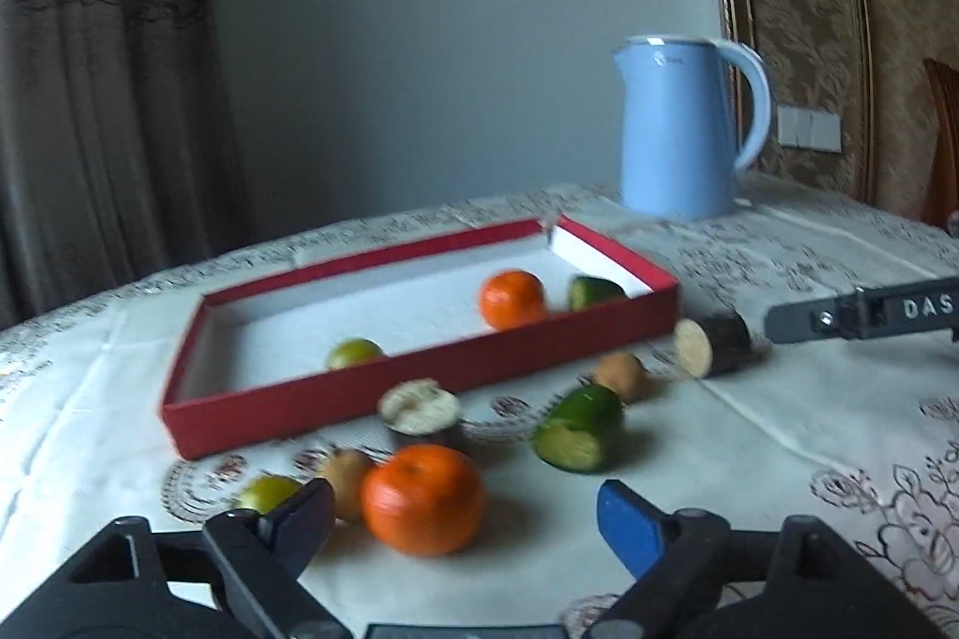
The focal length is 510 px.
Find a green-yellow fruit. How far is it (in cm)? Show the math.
Location: (350, 352)
Endpoints: (327, 358), (377, 345)
Size in pixels = √((377 - 327)² + (358 - 345)²) = 52 px
Physical size ≈ 2.8 cm
Distance = focal length · physical size / size in pixels = 510 · 2.8 / 52 = 27.5 cm
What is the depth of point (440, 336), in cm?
34.4
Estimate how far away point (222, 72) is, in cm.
108.7
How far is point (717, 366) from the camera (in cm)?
26.3
